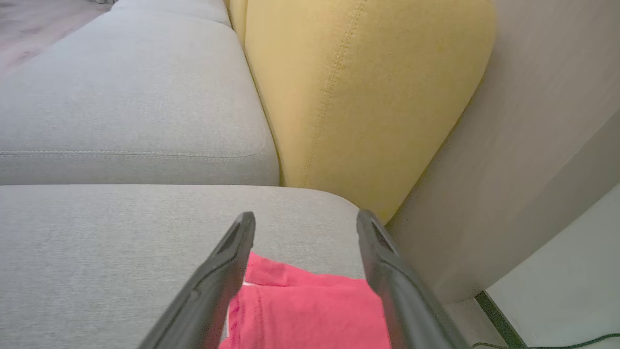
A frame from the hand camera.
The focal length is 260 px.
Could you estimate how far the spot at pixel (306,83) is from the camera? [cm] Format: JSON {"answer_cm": 45.5}
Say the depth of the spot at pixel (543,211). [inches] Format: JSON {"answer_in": 17.9}
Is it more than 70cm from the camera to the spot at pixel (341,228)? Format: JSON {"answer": false}
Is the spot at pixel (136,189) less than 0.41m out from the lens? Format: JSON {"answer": true}
